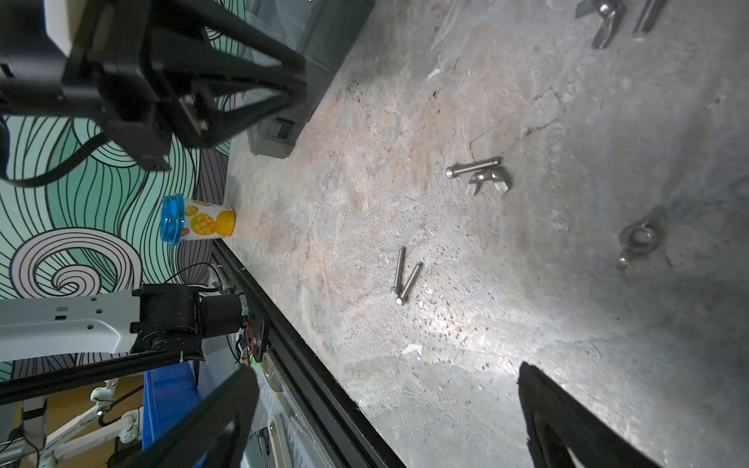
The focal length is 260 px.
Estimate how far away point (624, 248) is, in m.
0.124
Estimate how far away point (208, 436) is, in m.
0.073
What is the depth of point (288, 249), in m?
0.379
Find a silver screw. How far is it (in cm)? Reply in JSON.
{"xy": [417, 268], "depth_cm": 20.5}
